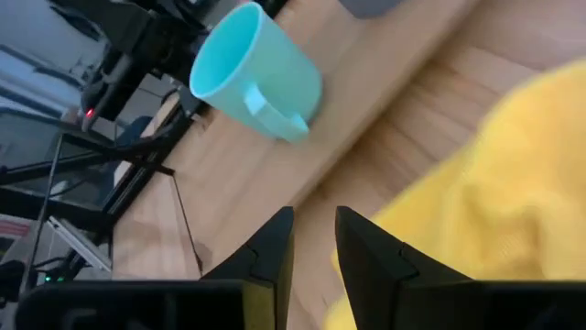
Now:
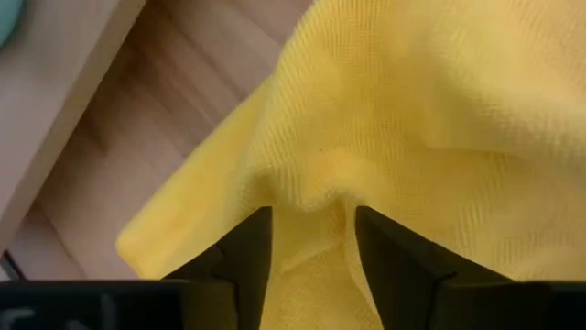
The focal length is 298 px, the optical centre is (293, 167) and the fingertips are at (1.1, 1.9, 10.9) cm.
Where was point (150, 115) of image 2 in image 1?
[364, 175]
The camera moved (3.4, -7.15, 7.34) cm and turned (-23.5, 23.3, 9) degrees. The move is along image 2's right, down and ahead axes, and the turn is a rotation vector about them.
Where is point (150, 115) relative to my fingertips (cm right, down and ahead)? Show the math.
In image 1: (364, 175)
Lens distortion: small
Corrected for the turn = (364, 175) rotated by (23.5, -23.3, -9) degrees = (230, 44)
Shift in x = 230 − 150 = 80 px
Pixels from centre = 230 − 293 = -63 px
Depth = (focal length × move right − pixels from centre × move ahead) ÷ shift = (298 × 3.4 − (-63) × 7.34) ÷ 80 = (1013.2 − (-462.42)) ÷ 80 = 1475.62 ÷ 80 = 18.4 cm
Right of the camera = (x − centre x) × depth ÷ focal length = (150 − 293) × 18.4 ÷ 298 = -8.8 cm
Down from the camera = (y − centre y) × depth ÷ focal length = (115 − 167) × 18.4 ÷ 298 = -3.2 cm
Offset = (right, down, depth) − fingertips = (-8.8, -3.2, 18.4) − (1.1, 1.9, 10.9) = (-9.9, -5.1, 7.5) cm
Would closing now pinch that exact spot? no
